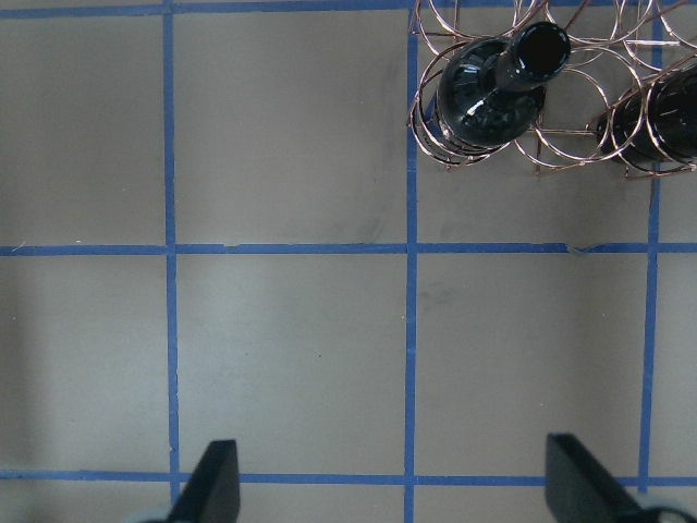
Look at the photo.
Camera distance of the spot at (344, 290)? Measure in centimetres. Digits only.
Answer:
50.9
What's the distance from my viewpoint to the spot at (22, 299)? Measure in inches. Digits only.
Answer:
20.5
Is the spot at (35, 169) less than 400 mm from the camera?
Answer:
No.
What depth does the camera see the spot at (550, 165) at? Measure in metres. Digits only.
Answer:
0.466
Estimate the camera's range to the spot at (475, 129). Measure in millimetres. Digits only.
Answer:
333
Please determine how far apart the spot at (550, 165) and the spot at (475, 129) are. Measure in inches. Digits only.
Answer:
6.6
